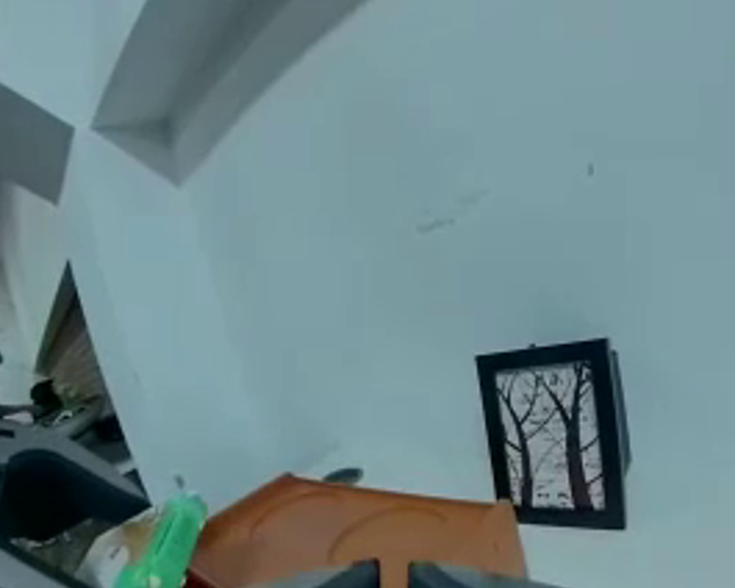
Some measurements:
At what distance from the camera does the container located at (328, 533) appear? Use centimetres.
29.5 cm
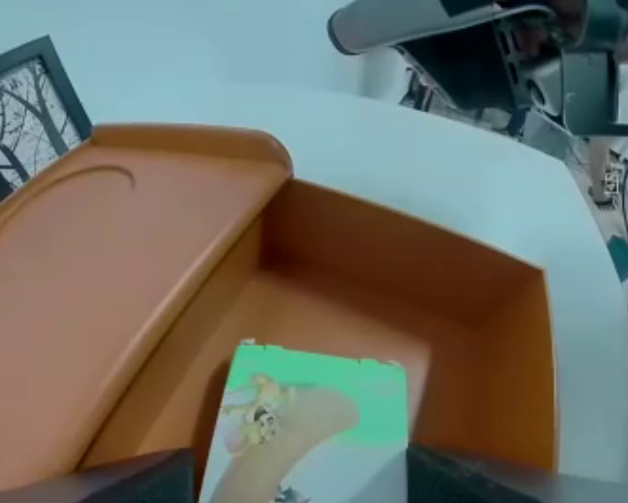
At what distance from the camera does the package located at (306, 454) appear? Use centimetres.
7.6 cm
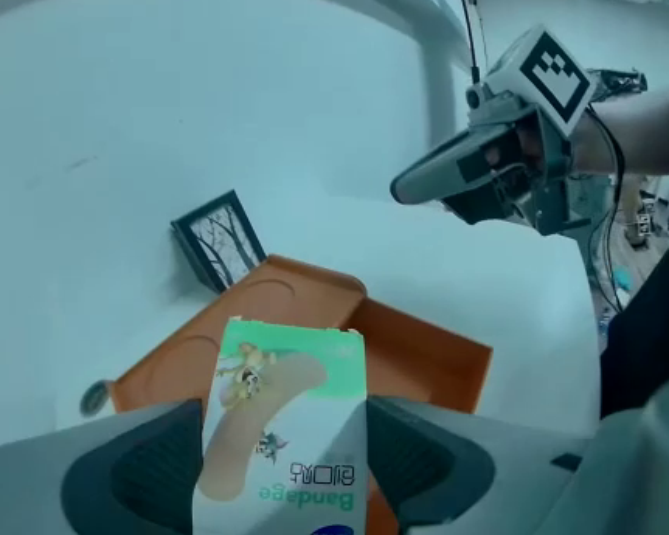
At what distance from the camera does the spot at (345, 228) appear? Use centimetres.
53.6 cm
